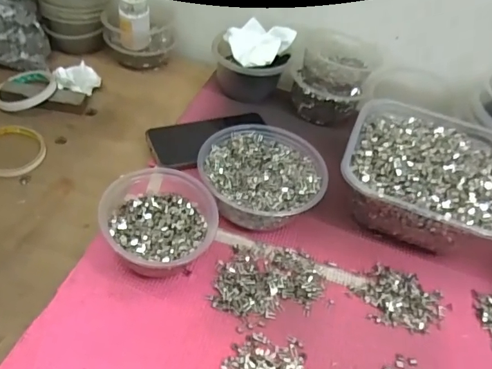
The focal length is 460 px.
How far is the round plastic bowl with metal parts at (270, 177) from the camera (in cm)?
51.5
